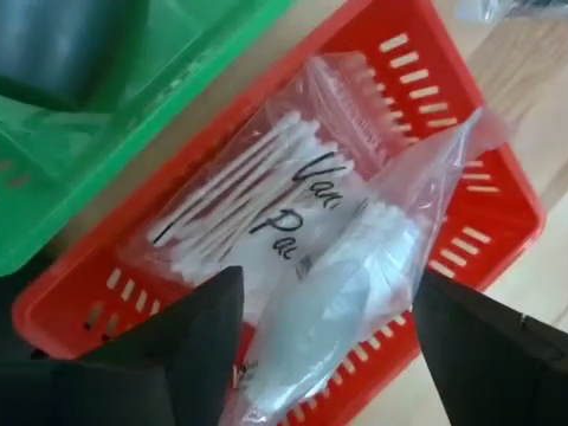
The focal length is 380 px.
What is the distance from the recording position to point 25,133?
142 millimetres

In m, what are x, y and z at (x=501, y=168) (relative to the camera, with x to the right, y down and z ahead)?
(0.080, -0.016, 0.137)

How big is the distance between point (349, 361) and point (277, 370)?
0.071 meters

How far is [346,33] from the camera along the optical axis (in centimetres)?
13.0

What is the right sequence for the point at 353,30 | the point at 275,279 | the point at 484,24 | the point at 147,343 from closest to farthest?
the point at 147,343 → the point at 353,30 → the point at 275,279 → the point at 484,24

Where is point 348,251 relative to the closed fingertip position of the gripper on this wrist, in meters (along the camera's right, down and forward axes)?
(0.003, -0.010, -0.007)

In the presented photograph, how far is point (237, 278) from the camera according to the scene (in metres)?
0.096

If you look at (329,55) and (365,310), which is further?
(329,55)

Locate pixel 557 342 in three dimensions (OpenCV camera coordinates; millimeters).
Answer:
(46, 22, 62)

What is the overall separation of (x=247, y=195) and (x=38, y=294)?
6.9 centimetres

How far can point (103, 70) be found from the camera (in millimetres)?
121

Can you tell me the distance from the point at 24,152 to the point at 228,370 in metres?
0.114

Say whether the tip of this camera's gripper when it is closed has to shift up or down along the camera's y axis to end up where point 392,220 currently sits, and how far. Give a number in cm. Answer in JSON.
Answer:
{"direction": "up", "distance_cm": 1.8}

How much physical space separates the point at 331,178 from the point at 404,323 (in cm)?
6.6

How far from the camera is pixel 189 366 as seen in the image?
64 mm

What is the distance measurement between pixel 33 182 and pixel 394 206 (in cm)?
12.2

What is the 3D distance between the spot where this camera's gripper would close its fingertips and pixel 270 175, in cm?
5.0

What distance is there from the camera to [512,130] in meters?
0.199

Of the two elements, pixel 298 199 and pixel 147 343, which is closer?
pixel 147 343

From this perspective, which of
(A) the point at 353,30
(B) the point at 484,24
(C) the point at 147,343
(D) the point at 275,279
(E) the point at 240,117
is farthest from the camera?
(B) the point at 484,24

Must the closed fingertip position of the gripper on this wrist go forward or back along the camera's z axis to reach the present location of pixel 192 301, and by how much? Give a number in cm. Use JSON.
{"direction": "back", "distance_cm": 2.8}

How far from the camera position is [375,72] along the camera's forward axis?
5.64 inches

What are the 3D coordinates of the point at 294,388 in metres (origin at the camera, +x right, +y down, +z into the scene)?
(0.003, 0.043, 0.094)

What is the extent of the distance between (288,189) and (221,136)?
0.135ft

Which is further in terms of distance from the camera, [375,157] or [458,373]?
[375,157]

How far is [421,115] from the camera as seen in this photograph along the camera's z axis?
0.468ft

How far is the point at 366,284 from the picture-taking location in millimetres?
98
